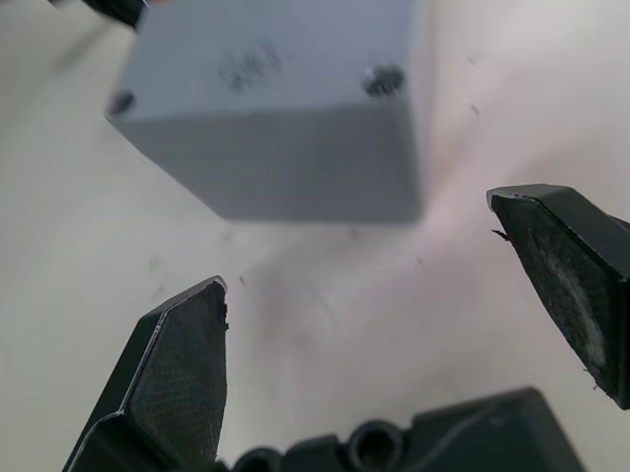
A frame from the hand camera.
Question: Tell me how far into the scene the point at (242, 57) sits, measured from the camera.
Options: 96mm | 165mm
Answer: 96mm

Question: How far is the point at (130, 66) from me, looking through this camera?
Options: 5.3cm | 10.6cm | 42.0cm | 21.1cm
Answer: 10.6cm

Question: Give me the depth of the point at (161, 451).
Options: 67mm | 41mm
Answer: 67mm

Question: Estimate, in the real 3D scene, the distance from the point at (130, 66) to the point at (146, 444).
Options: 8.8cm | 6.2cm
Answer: 8.8cm

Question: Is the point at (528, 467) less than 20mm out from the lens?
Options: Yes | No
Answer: No

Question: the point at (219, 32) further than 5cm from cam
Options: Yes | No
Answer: Yes

